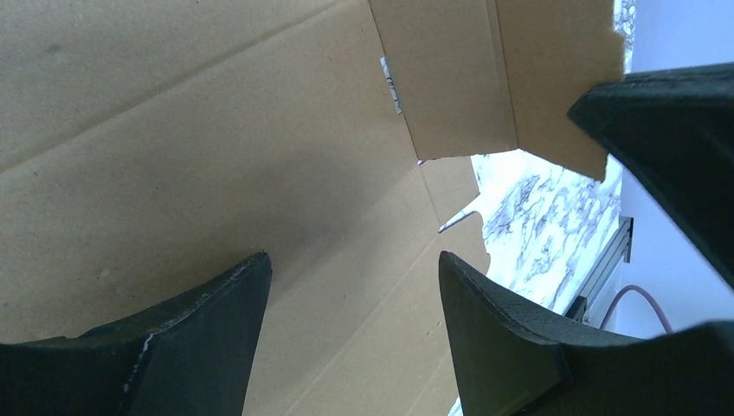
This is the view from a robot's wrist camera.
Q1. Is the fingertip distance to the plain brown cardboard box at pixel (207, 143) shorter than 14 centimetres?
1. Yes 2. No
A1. 1. Yes

